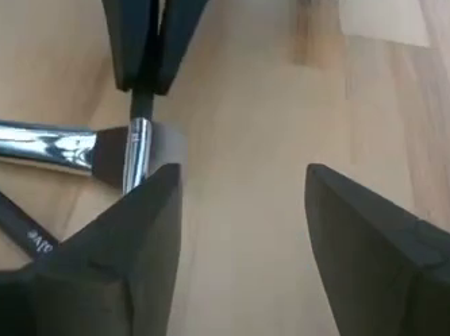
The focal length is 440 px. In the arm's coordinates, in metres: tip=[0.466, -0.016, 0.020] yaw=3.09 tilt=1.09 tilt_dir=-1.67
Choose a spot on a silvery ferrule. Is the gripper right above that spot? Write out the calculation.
Silvery ferrule: at (20, 143)
Spot straight below the gripper: (232, 235)
Error right in the image ≈ -0.067 m
Error up in the image ≈ 0.024 m
Image right, in the arm's axes = (cos(yaw), sin(yaw)) = (cos(3.09), sin(3.09)) = (-0.999, 0.052)
Image up, in the arm's axes = (-sin(yaw), cos(yaw)) = (-0.052, -0.999)
Move = error right * image right + error up * image up = -0.067 * (-0.999, 0.052) + 0.024 * (-0.052, -0.999) = (0.066, -0.027) m
Goal = tip + move = (0.466, -0.016) + (0.066, -0.027) = (0.532, -0.043) m
Length of the move = sqrt(0.066^2 + (-0.027)^2) = 0.071 m
Lined up (within 0.02 m)? 0.071 >= 0.02, so no
